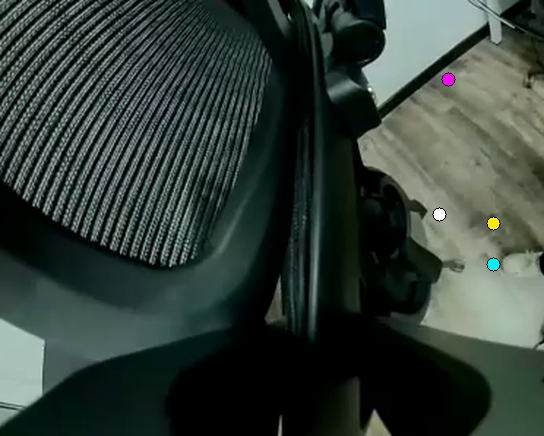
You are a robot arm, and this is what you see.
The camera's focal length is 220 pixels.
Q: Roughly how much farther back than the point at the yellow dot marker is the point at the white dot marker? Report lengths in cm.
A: 20 centimetres.
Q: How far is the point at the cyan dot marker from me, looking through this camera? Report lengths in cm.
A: 62 centimetres.
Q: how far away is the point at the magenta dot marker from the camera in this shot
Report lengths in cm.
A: 89 centimetres.
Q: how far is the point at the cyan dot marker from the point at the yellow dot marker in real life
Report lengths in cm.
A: 18 centimetres.
